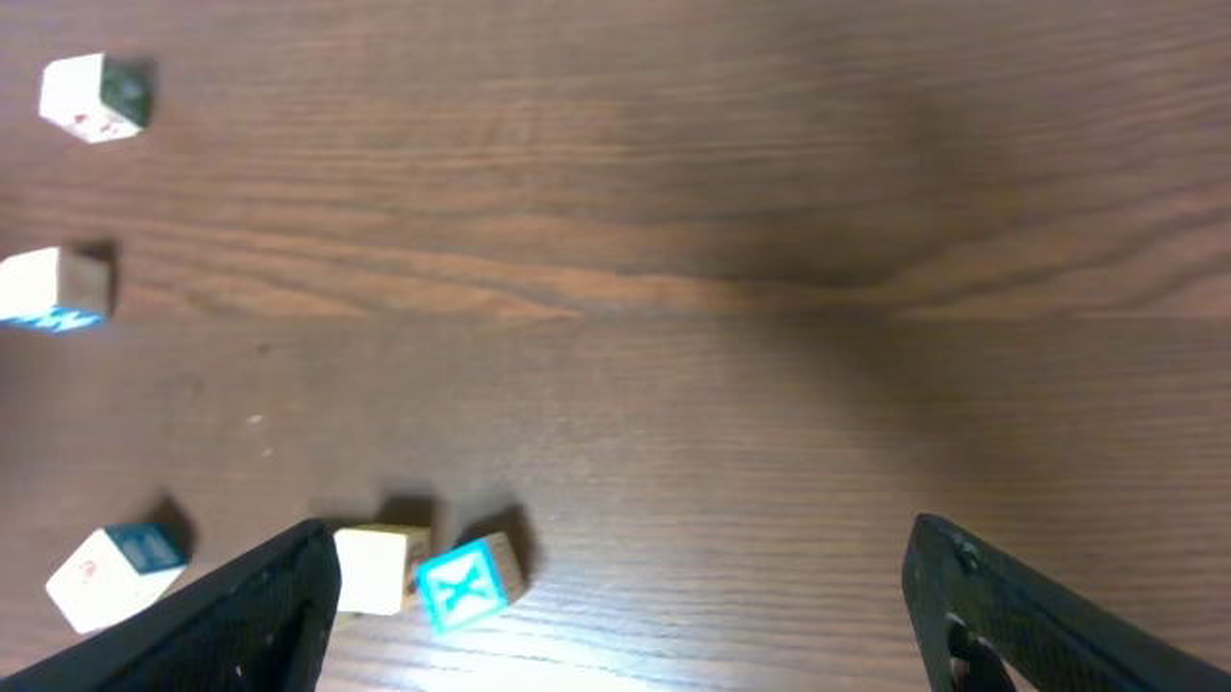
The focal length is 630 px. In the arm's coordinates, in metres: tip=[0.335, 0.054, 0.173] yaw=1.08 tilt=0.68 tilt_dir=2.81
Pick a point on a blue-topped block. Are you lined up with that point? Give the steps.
Blue-topped block: pixel (472, 585)
Where the gripper would land if it went straight down: (662, 523)
Error right in the image ≈ -0.072 m
Error up in the image ≈ -0.024 m
Image right, in the arm's axes = (cos(yaw), sin(yaw)) = (cos(1.08), sin(1.08)) = (0.471, 0.882)
Image up, in the arm's axes = (-sin(yaw), cos(yaw)) = (-0.882, 0.471)
Move = error right * image right + error up * image up = -0.072 * (0.471, 0.882) + (-0.024) * (-0.882, 0.471) = (-0.013, -0.075) m
Goal = tip + move = (0.335, 0.054) + (-0.013, -0.075) = (0.322, -0.021) m
Length of the move = sqrt((-0.013)^2 + (-0.075)^2) = 0.076 m
Lined up (within 0.02 m)? 0.076 >= 0.02, so no
